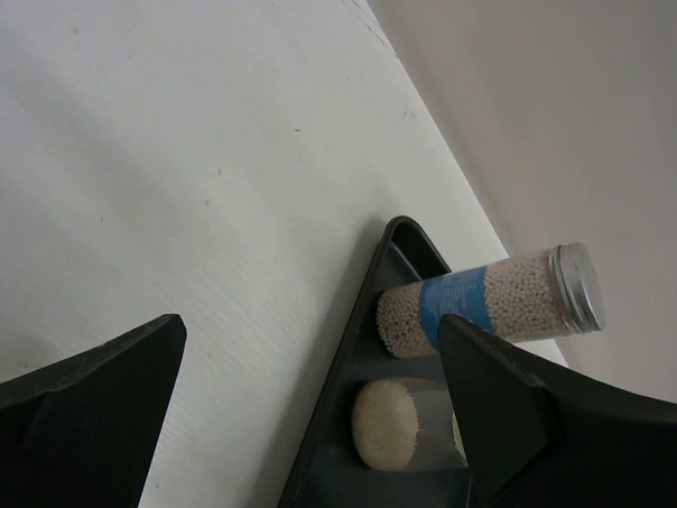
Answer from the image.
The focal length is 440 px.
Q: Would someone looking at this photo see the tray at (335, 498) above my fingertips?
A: no
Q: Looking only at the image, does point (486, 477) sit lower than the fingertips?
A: yes
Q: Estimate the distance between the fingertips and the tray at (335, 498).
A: around 0.175 metres
